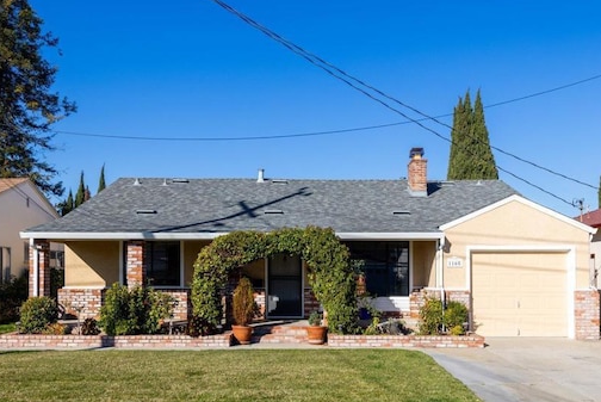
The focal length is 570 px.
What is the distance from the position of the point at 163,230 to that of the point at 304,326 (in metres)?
4.22

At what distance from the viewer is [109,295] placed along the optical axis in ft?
41.2

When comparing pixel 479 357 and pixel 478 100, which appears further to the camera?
pixel 478 100

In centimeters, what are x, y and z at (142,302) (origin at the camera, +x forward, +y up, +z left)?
(1278, -227, 354)

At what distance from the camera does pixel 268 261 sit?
15917 millimetres

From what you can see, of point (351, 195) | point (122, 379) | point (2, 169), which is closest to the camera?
point (122, 379)

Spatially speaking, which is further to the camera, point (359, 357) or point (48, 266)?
point (48, 266)

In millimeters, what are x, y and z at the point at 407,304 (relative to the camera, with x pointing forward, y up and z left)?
(15485, -2801, -2883)

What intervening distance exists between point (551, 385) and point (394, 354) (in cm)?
315

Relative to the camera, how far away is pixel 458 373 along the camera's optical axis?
9.58 m

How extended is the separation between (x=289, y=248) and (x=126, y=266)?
4.80 meters

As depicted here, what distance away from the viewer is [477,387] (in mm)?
8614

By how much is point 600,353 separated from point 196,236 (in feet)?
30.8

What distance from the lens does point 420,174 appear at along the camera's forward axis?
18.0 meters

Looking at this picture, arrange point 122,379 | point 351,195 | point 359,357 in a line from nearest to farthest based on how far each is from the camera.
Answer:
1. point 122,379
2. point 359,357
3. point 351,195

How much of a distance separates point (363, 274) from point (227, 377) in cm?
578

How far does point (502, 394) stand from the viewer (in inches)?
323

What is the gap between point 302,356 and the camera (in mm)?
11106

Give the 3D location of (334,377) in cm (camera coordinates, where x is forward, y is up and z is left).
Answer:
(899, -276, -53)

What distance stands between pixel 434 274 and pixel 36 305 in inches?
376

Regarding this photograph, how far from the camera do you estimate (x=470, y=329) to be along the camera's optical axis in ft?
46.1

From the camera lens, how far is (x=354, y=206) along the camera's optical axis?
1679 centimetres

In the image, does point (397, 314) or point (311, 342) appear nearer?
point (311, 342)
